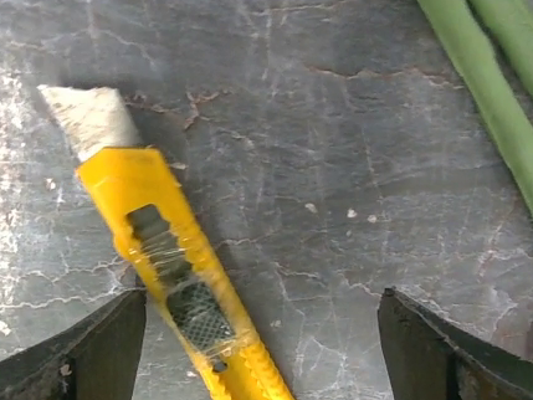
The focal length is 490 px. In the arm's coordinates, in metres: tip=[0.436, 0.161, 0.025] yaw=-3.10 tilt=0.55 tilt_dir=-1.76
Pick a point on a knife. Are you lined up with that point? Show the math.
Knife: pixel (189, 304)
Going straight down, the gripper lands at: (256, 288)
Gap right in the picture ~ -0.022 m
Gap up in the picture ~ 0.002 m
Picture right, in the arm's axes = (cos(yaw), sin(yaw)) = (cos(-3.10), sin(-3.10)) = (-0.999, -0.042)
Picture up, in the arm's axes = (-sin(yaw), cos(yaw)) = (0.042, -0.999)
Move = gap right * picture right + gap up * picture up = -0.022 * (-0.999, -0.042) + 0.002 * (0.042, -0.999) = (0.022, -0.001) m
Target = tip + move = (0.436, 0.161) + (0.022, -0.001) = (0.458, 0.160) m
Distance to move = sqrt(0.022**2 + (-0.001)**2) = 0.022 m
Lined up (within 0.02 m)? 0.022 >= 0.02, so no
